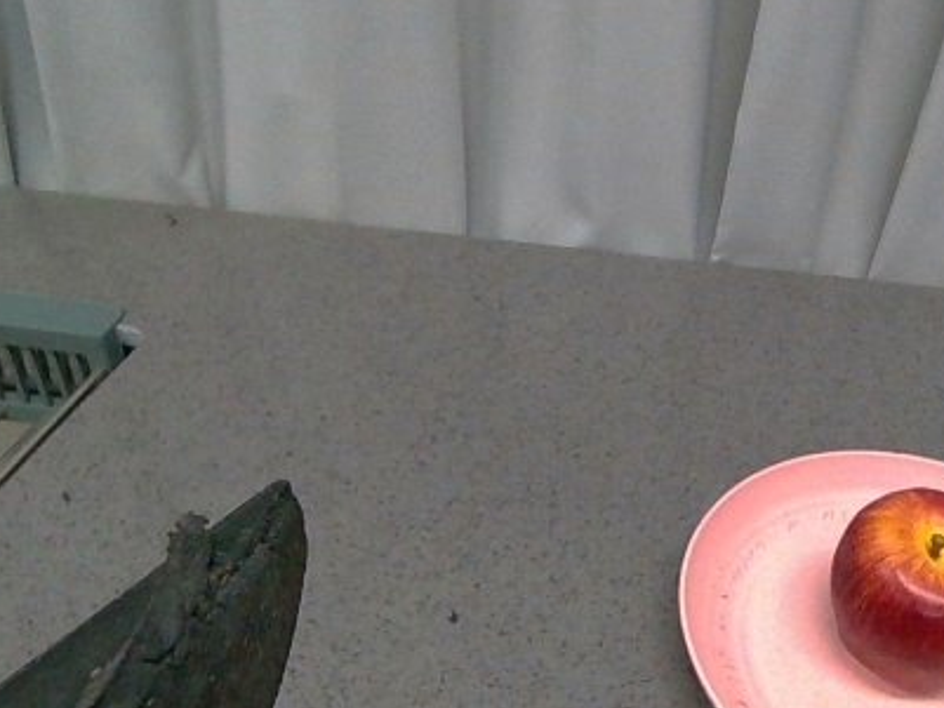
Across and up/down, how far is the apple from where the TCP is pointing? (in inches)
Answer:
4.9 to the right, then 8.2 down
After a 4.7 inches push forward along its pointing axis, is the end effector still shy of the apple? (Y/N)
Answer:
Y.
